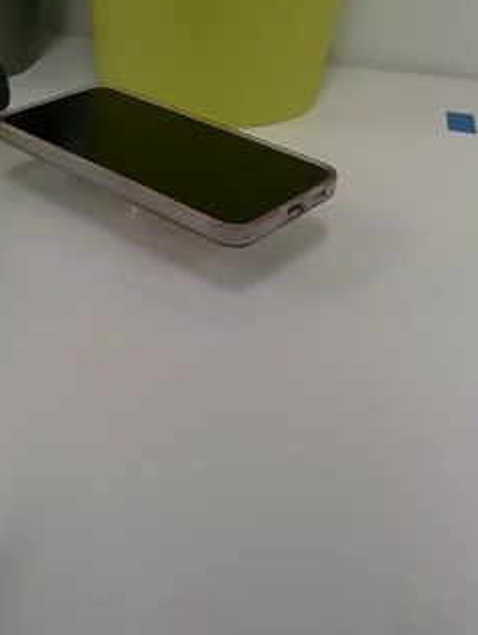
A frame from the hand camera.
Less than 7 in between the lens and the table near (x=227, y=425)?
no
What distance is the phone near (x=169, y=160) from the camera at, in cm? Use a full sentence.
The distance between the lens and the phone near (x=169, y=160) is 36.1 cm.
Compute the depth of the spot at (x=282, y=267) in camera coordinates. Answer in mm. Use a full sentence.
The distance from the camera to the spot at (x=282, y=267) is 366 mm.
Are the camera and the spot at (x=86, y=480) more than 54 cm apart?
no
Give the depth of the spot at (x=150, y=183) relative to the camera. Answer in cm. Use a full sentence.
Measured from the camera, the spot at (x=150, y=183) is 34.1 cm away.
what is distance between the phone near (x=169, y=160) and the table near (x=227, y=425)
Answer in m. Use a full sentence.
The segment joining the phone near (x=169, y=160) and the table near (x=227, y=425) has a length of 0.138 m.
